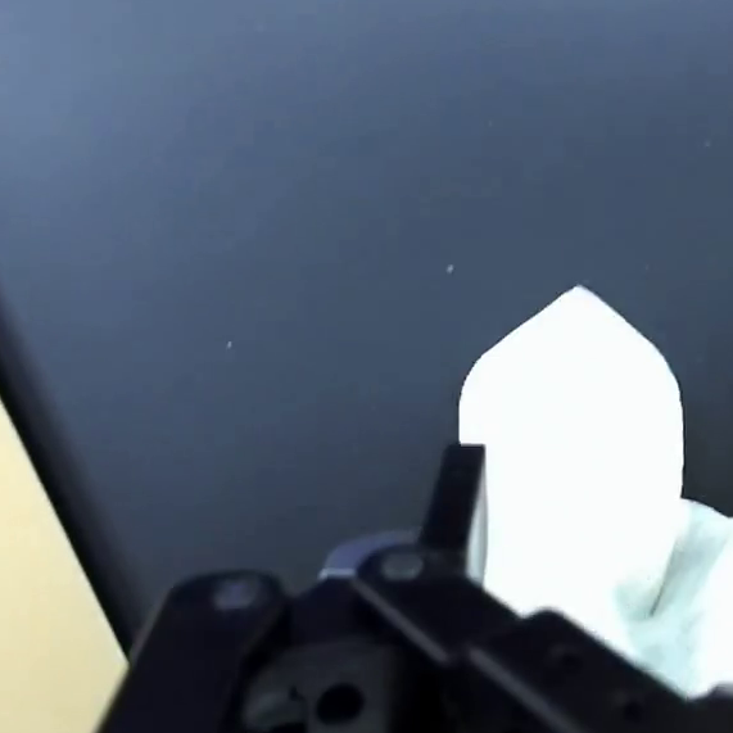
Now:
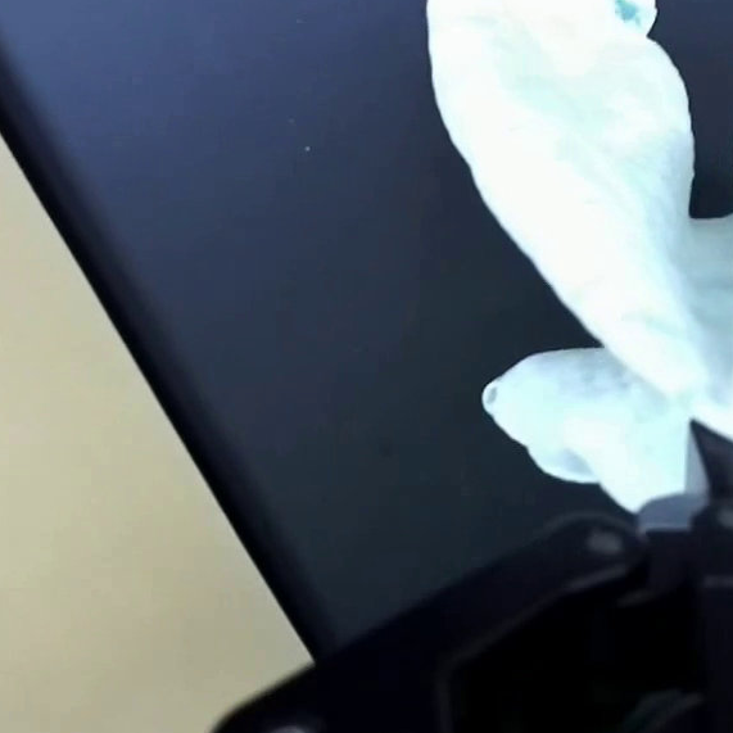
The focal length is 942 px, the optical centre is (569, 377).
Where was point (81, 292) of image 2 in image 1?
[13, 449]
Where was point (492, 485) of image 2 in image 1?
hidden
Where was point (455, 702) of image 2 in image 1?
on the gripper
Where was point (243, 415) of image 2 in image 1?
[148, 565]
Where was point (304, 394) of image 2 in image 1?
[205, 551]
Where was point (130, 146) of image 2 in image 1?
[72, 330]
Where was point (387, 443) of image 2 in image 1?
hidden
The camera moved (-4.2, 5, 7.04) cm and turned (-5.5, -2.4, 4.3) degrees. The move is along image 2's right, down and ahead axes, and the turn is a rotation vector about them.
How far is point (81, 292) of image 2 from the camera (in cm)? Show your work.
Match in image 1: (13, 449)
Lens distortion: small
Corrected for the turn = (13, 449) rotated by (5.5, 2.4, -4.3) degrees = (71, 397)
Shift in y = 397 - 292 = 105 px
Pixels from centre = 397 - 377 = 20 px
Depth = (focal length * move down - pixels from centre * move ahead) / shift = (942 * 5 - 20 * 7.04) / 105 = (4710 - 140.8) / 105 = 4569.2 / 105 = 43.5 cm
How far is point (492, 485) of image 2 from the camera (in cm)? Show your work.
Match in image 1: hidden, so can't triangulate
Depth by eye ≈ 47.9 cm
